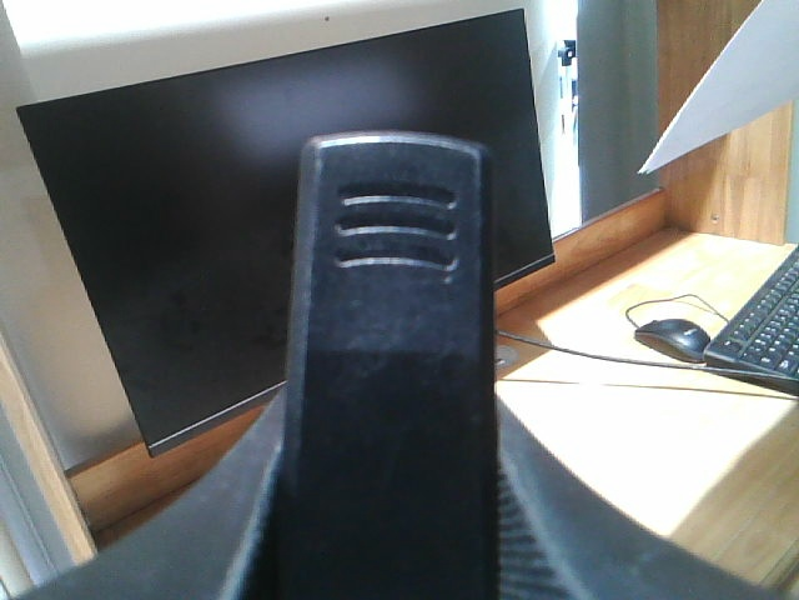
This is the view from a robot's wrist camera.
- Which is further into the scene, the stapler or the mouse?
- the mouse
- What gripper opening do I need for the mouse, in centimetres? Round it. Say it as you would aloud.
- five centimetres
